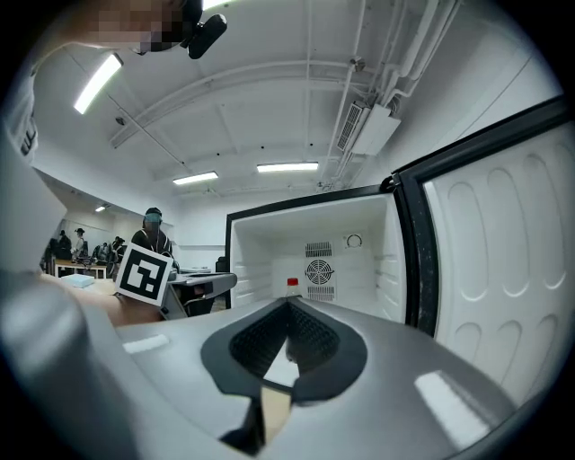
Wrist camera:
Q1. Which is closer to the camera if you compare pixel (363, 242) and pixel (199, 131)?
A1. pixel (363, 242)

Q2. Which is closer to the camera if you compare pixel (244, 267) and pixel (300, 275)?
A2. pixel (244, 267)

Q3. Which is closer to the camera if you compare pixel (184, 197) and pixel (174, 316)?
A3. pixel (174, 316)

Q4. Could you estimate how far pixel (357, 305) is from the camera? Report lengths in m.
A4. 0.369 metres

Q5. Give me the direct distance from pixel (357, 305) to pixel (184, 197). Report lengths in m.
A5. 5.145 metres

